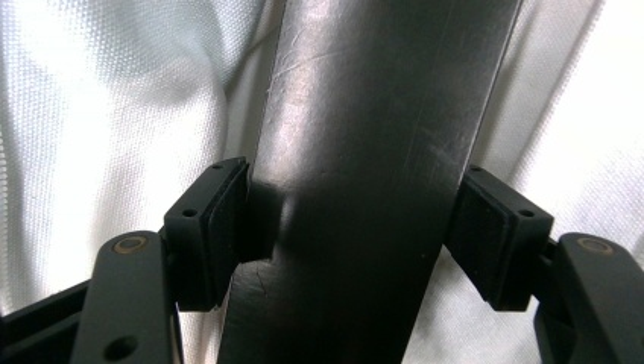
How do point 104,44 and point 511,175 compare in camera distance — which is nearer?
point 104,44

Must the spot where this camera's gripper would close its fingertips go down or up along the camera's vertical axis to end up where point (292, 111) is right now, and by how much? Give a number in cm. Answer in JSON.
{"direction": "up", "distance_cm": 1.8}

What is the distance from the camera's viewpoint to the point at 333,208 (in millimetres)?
77

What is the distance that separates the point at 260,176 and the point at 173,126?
0.120ft

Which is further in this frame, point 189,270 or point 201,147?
point 201,147

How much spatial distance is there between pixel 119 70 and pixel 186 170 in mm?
32

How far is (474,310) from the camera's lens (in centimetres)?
11.7

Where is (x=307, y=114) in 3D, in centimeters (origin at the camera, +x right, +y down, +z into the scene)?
(-0.3, -1.5, 7.3)

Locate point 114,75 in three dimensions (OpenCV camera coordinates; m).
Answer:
(-0.052, -0.027, 0.082)

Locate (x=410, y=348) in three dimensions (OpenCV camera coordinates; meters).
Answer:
(0.037, 0.068, 0.135)

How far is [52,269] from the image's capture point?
0.316ft

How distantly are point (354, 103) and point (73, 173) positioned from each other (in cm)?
8.0

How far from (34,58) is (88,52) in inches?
0.41

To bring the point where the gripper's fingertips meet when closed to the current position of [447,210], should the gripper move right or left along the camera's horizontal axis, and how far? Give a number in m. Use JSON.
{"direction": "right", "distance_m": 0.020}

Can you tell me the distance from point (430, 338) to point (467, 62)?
106mm

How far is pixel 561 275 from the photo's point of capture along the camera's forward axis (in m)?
0.06

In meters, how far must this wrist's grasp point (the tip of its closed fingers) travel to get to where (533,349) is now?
0.09

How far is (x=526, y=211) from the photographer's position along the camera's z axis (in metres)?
0.07

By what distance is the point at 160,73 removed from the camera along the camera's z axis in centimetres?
8.8

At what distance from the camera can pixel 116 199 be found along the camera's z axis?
3.84 inches

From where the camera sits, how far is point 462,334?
12.3cm

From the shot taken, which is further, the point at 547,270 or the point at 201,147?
the point at 201,147

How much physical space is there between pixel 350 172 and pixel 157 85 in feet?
0.19

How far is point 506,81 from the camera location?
0.10 metres

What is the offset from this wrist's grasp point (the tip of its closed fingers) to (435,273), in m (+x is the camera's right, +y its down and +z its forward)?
(0.031, 0.031, 0.006)
